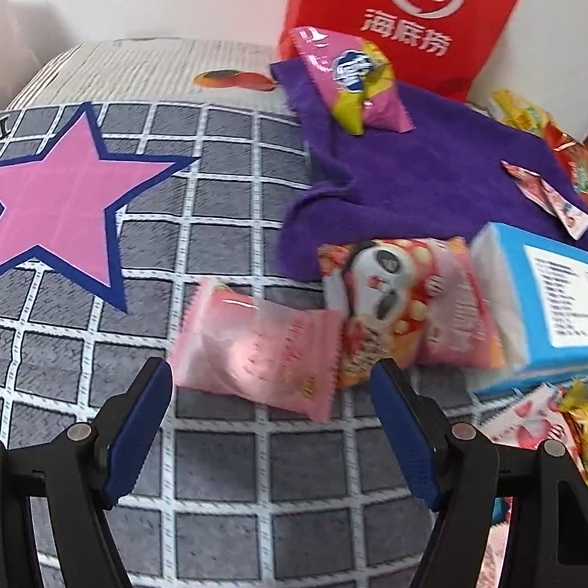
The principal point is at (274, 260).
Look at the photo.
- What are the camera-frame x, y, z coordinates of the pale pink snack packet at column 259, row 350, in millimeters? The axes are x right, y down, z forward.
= [-5, 33, 144]
